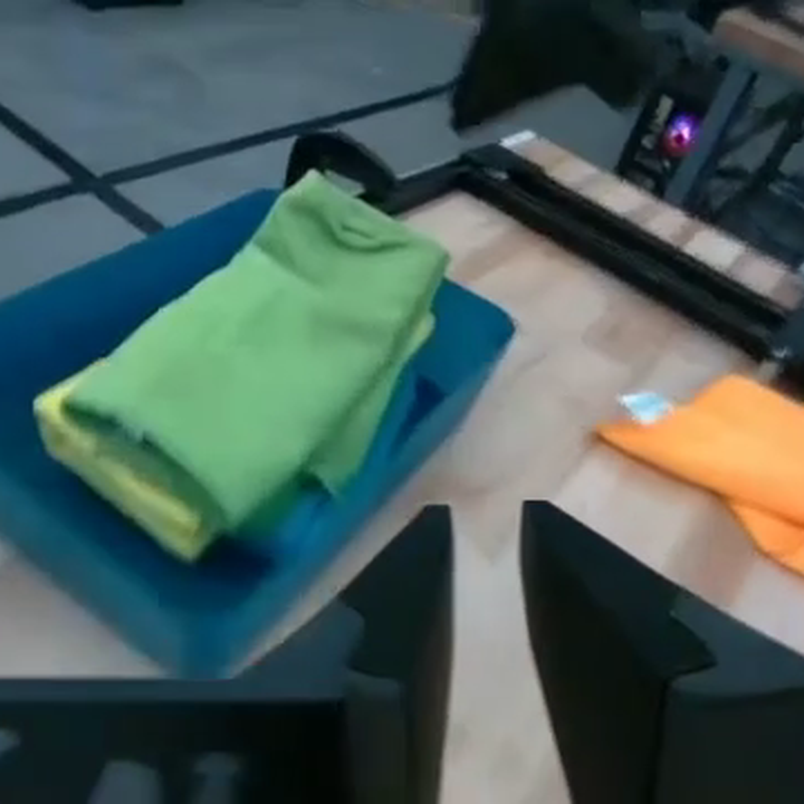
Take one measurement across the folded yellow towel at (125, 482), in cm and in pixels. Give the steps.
True size: about 9.5 cm
Endpoints: (54, 385), (181, 558)
Size in pixels = sqrt((181 - 54)^2 + (558 - 385)^2) = 215 px
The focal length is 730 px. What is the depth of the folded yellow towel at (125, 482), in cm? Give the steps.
Distance = focal length * true size / size in pixels = 730 * 9.5 / 215 = 32.3 cm
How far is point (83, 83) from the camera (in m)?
2.39
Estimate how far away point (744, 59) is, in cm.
163.1
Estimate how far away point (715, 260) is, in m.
0.68
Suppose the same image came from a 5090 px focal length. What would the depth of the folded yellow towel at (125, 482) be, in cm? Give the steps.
Distance = focal length * true size / size in pixels = 5090 * 9.5 / 215 = 224.9 cm
